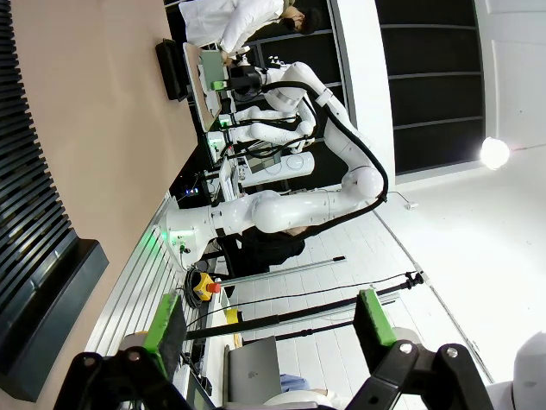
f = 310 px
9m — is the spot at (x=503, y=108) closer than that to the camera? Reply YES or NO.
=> YES
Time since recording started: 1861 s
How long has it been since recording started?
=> It has been 1861 s since recording started.
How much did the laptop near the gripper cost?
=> The photo doesn't show what the laptop cost, so I can't tell.
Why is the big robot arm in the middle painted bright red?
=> It isn't red; the big robot arm is white, with a black cable running along it.
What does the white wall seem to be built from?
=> It looks like brick or block that has been painted white.
